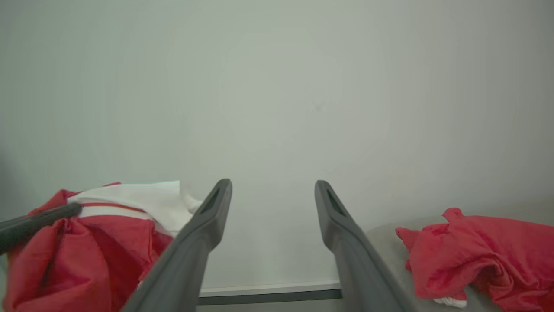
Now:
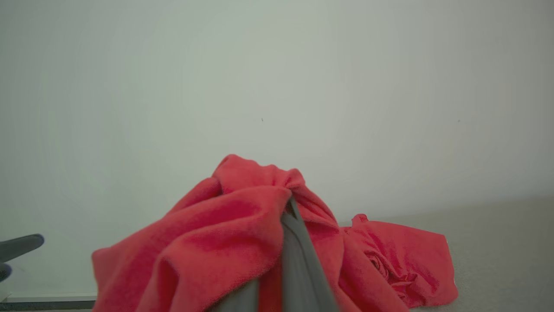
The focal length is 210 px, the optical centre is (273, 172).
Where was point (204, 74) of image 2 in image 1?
[256, 66]
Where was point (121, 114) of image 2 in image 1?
[178, 116]
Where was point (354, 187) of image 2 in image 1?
[427, 178]
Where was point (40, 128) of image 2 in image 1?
[106, 135]
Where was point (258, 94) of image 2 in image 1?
[314, 81]
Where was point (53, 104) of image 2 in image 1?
[116, 112]
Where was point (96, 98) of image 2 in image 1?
[154, 102]
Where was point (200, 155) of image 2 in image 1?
[255, 152]
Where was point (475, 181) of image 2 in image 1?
out of view
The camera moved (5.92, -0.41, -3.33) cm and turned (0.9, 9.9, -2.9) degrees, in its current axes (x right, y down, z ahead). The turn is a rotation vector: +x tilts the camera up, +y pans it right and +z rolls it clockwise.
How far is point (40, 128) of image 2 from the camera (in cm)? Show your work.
In image 1: (106, 135)
Lens distortion: too large to triangulate
Depth ≈ 55.3 cm
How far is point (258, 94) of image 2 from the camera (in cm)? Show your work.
In image 1: (314, 81)
Lens distortion: small
Without the rotation = (314, 81) rotated by (-0.9, -9.9, 2.9) degrees = (281, 88)
Disparity in x = 281 - 258 = 23 px
Pixels from centre = 281 - 273 = 8 px
Depth = (focal length · move right - pixels from centre · move ahead) / disparity = (210 · 5.92 - 8 · (-3.33)) / 23 = (1243.2 - (-26.64)) / 23 = 1269.84 / 23 = 55.2 cm
